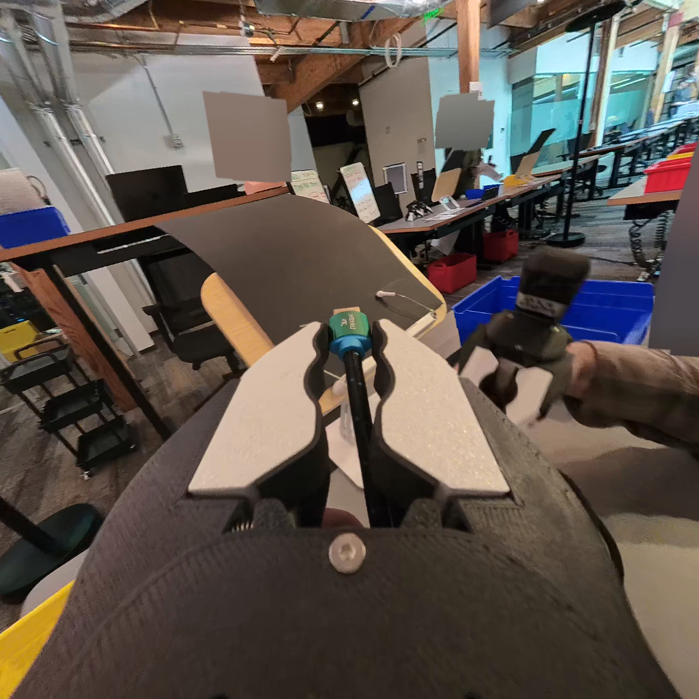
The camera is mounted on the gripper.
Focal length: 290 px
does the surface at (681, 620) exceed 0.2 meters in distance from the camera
yes
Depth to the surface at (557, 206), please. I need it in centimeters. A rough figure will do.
Around 409 centimeters.
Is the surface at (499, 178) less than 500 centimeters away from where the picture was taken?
yes
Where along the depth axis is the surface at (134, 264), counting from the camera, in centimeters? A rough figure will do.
353 centimeters from the camera.
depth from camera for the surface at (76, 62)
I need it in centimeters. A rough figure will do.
Its depth is about 294 centimeters.
